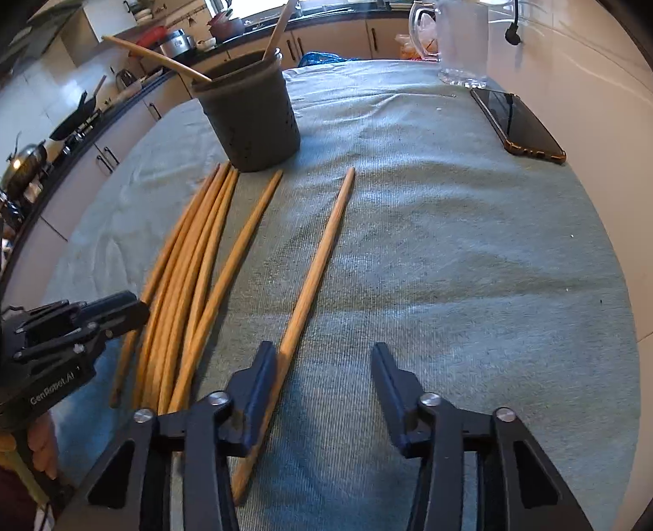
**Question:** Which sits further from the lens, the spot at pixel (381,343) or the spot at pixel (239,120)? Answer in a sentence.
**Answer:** It's the spot at pixel (239,120).

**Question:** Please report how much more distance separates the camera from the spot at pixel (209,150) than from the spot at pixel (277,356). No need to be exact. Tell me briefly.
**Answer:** by 15 cm

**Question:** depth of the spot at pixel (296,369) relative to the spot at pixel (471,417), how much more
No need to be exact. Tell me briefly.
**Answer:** About 6 cm.

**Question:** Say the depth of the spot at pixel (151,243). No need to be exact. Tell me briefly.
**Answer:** Approximately 21 cm.

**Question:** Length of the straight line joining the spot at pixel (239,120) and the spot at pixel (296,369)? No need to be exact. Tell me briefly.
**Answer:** 19 cm or so.

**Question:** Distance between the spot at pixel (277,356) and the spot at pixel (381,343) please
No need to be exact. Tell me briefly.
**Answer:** Roughly 5 cm in a straight line.

